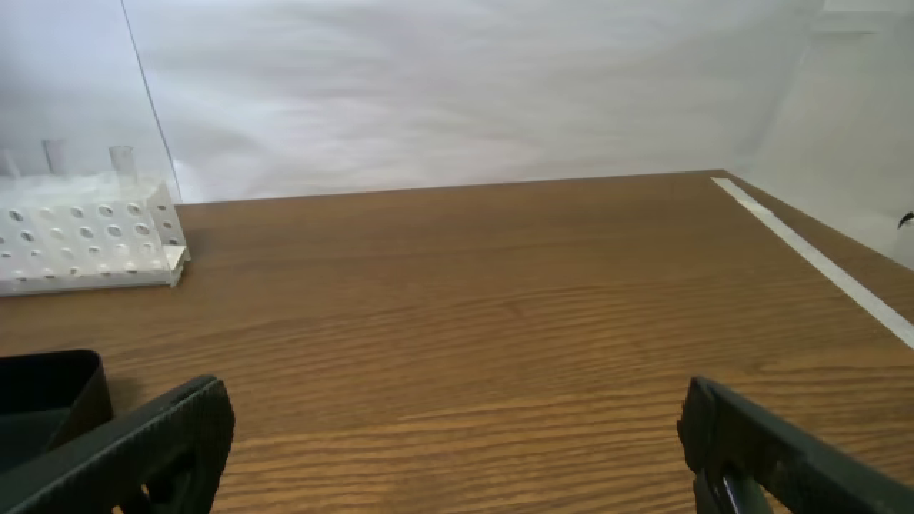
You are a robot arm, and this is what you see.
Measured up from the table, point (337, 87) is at 13.5 centimeters.
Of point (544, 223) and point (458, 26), point (544, 223) is lower.
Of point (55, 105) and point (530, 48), point (530, 48) is higher.
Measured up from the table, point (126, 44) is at 18.3 centimeters.
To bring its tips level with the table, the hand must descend 17.8 centimeters.
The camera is 25.4 centimeters above the table.
